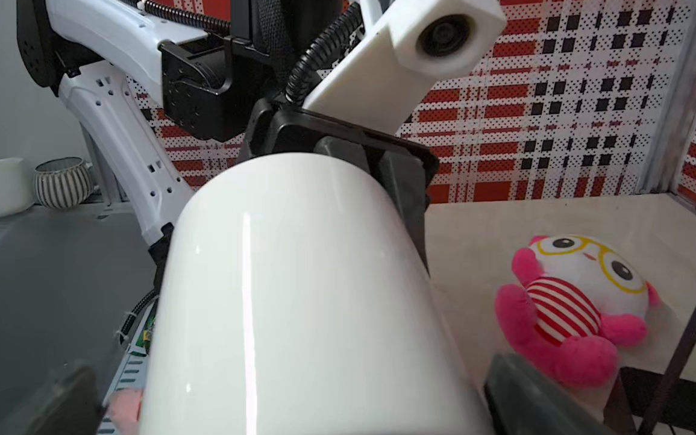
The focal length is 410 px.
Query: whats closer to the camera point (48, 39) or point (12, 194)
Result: Point (48, 39)
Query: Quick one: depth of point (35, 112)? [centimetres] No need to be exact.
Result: 69 cm
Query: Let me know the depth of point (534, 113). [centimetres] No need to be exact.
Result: 76 cm
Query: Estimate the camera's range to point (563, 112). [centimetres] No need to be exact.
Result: 77 cm
